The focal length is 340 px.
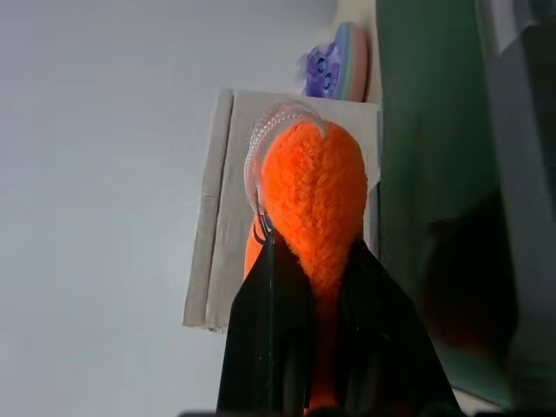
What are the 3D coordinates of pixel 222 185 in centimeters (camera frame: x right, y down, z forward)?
(-5.1, -2.3, 32.3)

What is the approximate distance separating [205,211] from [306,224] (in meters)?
0.256

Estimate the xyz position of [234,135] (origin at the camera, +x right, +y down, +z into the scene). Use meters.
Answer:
(-0.042, -0.075, 0.340)

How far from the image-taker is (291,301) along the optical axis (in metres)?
0.062

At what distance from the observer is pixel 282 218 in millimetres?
71

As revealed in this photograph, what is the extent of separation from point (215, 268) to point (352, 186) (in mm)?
243

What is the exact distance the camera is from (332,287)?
67 mm

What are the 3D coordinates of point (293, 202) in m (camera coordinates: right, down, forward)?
(0.003, -0.002, 0.069)

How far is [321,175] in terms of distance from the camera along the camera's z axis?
0.068m

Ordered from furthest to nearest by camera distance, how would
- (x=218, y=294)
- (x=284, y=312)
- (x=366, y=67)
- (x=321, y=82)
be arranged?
(x=321, y=82) > (x=366, y=67) > (x=218, y=294) > (x=284, y=312)

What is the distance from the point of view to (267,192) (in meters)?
0.074

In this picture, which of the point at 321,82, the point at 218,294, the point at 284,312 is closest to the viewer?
the point at 284,312

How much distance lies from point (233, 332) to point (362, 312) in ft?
0.077

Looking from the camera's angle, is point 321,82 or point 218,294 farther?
point 321,82

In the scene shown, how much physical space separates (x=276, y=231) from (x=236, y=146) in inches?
10.81

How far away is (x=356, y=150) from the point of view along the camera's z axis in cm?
7.4

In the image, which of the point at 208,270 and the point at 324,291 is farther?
the point at 208,270

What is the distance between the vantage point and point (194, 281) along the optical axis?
0.960ft

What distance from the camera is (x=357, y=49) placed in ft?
1.441

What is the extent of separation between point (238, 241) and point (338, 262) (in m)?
0.241

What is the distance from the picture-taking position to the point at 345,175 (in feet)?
0.226

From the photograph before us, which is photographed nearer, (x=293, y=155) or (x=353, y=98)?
(x=293, y=155)
